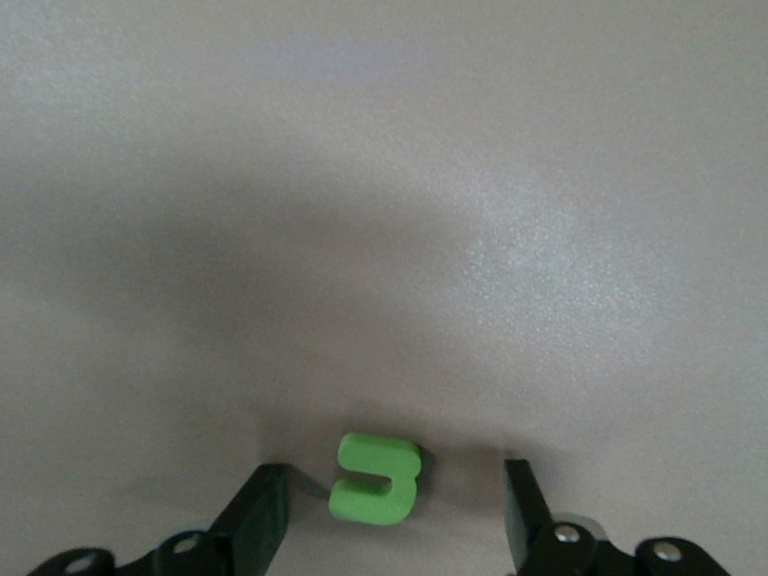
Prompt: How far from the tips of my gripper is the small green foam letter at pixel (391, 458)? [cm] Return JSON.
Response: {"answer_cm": 2.3}

